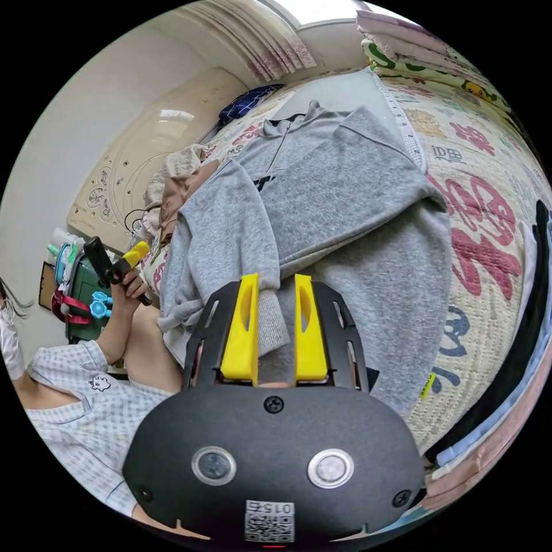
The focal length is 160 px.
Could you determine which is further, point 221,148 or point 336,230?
point 221,148

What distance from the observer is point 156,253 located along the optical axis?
72.3 cm

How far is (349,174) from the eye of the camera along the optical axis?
0.903 ft

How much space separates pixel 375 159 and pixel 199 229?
50.4 cm

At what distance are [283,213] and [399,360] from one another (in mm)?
334

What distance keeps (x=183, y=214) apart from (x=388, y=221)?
66.2cm

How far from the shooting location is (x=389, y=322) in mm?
185

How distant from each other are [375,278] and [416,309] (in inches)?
2.95

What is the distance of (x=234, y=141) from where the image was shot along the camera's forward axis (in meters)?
0.787

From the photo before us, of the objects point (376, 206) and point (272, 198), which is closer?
point (376, 206)

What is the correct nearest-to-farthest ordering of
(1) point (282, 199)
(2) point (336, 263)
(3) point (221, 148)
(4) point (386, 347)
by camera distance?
(4) point (386, 347) < (2) point (336, 263) < (1) point (282, 199) < (3) point (221, 148)

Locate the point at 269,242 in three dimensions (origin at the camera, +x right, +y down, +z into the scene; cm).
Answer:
(-0.8, -6.6, 28.4)

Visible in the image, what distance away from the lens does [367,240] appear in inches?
9.18

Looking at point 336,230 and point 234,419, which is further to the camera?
point 336,230

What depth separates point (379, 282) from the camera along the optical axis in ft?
0.683

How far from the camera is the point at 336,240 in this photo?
23.8 cm

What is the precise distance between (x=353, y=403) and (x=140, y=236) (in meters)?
1.237

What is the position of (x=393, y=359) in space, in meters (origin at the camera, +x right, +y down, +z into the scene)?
(0.160, 0.107, 0.165)

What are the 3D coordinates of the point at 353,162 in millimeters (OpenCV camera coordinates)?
(176, -255, 275)

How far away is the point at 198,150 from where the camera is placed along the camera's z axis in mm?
895

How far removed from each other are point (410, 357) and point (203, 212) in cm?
66.5

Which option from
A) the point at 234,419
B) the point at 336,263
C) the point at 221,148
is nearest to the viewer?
the point at 234,419

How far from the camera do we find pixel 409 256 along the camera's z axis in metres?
0.190
